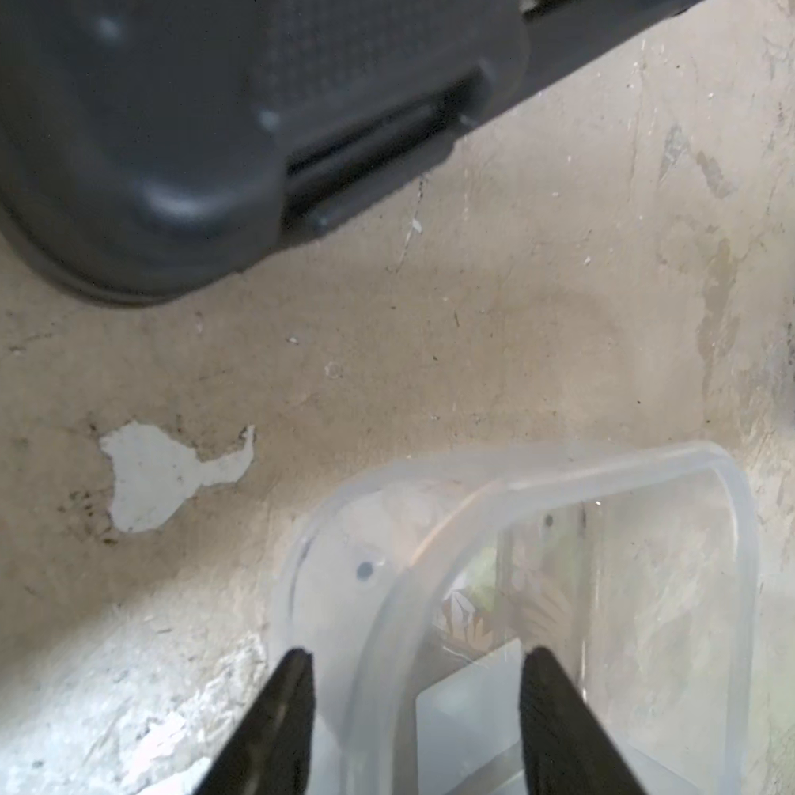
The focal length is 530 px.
**In this camera frame, is the black hard case seen at column 81, row 80 above or below where the gripper is pointing, i.e. should it move up or down? Answer in a sentence.**
In the camera picture, the jaws need to travel toward the black hard case seen at column 81, row 80 by going up.

**Does the black hard case seen at column 81, row 80 appear on the left or right relative to the tool tip? Answer in a sentence.**
To bring the tool in line with the black hard case seen at column 81, row 80, nudge it left.

